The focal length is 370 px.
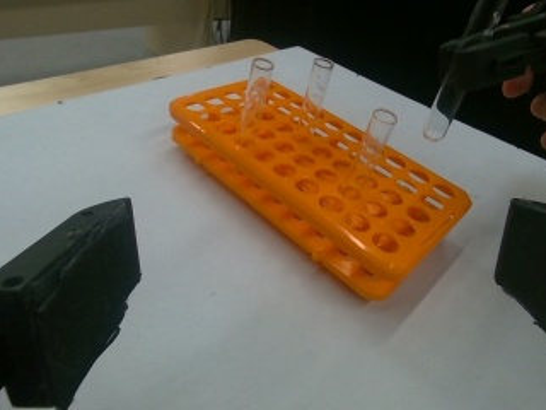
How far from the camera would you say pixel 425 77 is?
109.6cm

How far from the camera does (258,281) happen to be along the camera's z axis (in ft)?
0.847

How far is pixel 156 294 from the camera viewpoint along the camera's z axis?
238 mm

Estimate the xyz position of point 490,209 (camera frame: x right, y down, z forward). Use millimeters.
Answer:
(215, 4, 362)

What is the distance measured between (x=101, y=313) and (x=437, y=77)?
46.72 inches

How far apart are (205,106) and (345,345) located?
0.747ft

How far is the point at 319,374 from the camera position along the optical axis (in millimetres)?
215

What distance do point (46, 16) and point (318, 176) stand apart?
4.931ft

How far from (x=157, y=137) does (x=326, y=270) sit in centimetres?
21.4

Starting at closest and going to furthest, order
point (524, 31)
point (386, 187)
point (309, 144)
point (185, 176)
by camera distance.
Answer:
1. point (524, 31)
2. point (386, 187)
3. point (309, 144)
4. point (185, 176)

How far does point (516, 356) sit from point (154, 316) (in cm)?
23.7

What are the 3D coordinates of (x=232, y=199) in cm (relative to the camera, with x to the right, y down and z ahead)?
(-3.4, -0.5, 31.7)

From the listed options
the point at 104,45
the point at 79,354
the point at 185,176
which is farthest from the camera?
the point at 104,45

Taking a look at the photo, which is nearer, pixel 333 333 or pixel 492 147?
pixel 333 333

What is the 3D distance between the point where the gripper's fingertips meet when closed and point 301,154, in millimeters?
189

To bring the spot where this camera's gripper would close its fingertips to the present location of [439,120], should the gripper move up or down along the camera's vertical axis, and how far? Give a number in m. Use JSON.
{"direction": "up", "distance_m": 0.054}

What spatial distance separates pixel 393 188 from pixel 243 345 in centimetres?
15.7

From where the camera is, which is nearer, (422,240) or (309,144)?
(422,240)

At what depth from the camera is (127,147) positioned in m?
0.348

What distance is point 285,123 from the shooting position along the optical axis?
329 mm

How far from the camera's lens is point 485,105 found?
98.7 centimetres

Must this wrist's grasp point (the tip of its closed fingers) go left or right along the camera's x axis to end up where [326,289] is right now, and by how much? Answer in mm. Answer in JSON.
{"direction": "right", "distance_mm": 27}

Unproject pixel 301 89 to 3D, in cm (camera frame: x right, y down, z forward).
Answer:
(3.8, -15.5, 49.7)

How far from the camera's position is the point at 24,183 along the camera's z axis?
29.3 cm

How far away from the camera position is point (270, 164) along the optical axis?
0.278 metres

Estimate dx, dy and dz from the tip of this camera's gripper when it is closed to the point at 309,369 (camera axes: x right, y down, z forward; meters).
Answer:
(0.010, 0.094, 0.105)

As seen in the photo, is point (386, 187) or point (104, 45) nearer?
point (386, 187)
